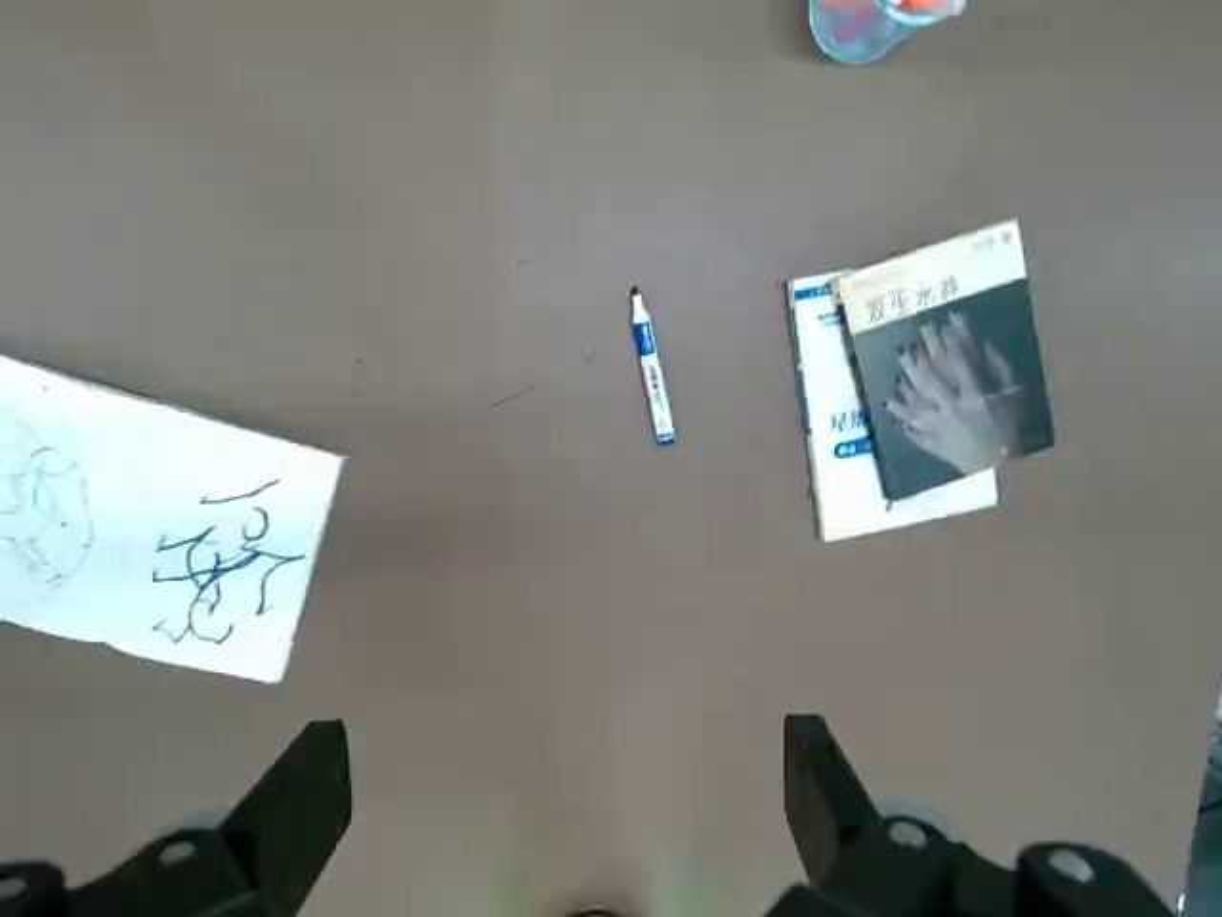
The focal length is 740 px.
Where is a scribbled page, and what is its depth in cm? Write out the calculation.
Position in the image: (163, 526)
Opposite edges: (108, 643), (172, 407)
Apparent span = √((172 − 108)² + (643 − 407)²) = 245 px
Actual span ≈ 20.8 cm
Distance from the camera = focal length × actual span ÷ apparent span = 740 × 20.8 ÷ 245 = 62.8 cm
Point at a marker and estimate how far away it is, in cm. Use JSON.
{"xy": [642, 325], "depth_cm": 63.2}
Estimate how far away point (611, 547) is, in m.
0.664
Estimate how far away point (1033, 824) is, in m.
0.773
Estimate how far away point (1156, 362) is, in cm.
69.7
